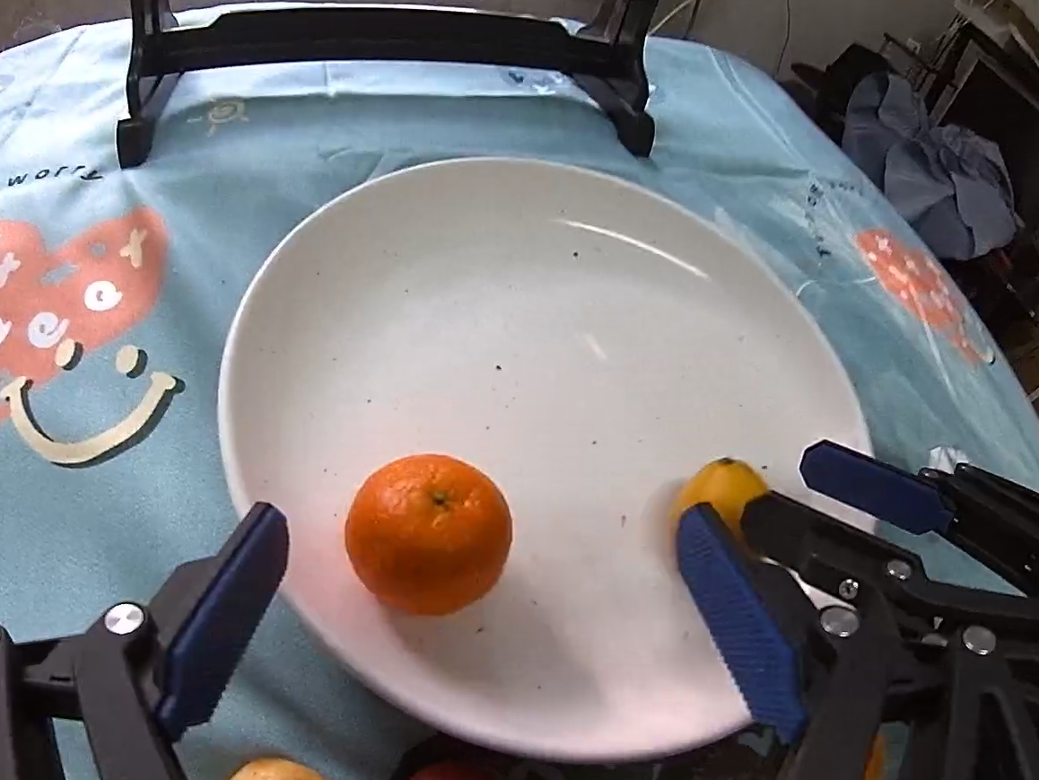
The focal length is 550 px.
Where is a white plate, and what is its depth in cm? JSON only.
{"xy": [552, 328], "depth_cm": 23.7}
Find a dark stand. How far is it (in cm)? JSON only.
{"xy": [602, 56], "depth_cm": 37.3}
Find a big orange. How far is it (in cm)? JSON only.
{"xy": [427, 526], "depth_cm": 13.3}
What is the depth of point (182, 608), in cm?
7.4
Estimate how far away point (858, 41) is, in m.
0.984
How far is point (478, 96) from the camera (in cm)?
36.9
